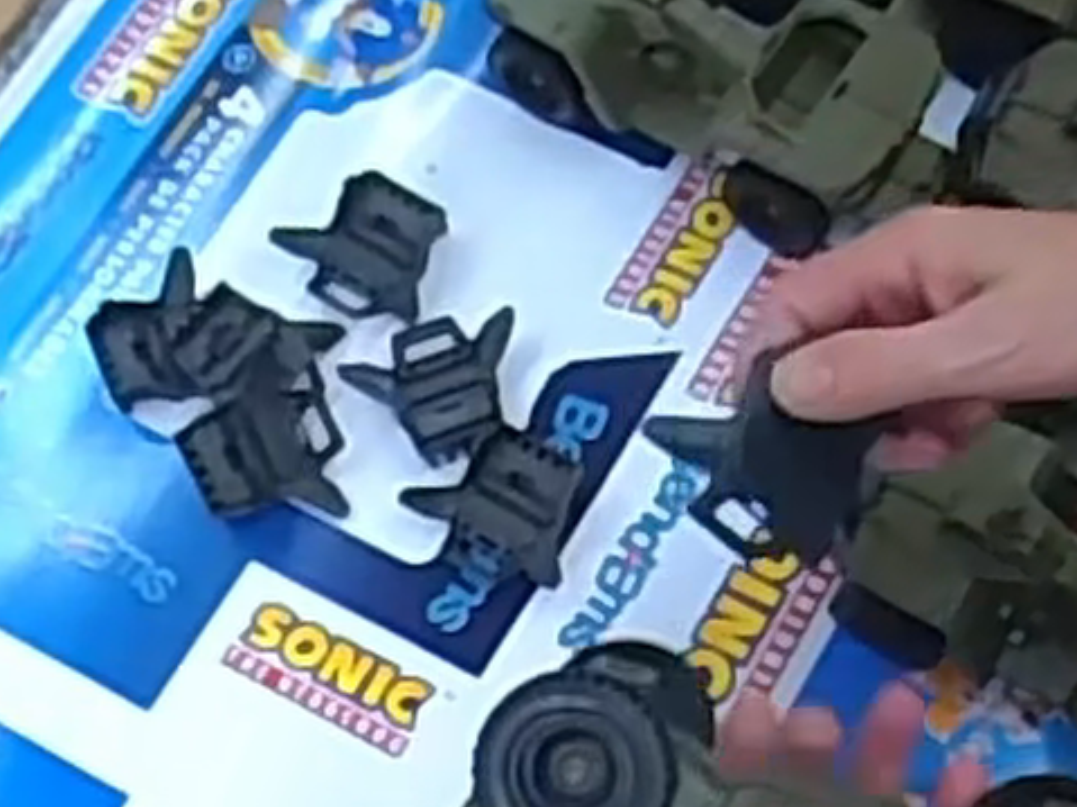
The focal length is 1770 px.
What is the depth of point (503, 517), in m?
0.669
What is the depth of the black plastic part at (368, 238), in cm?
70.8
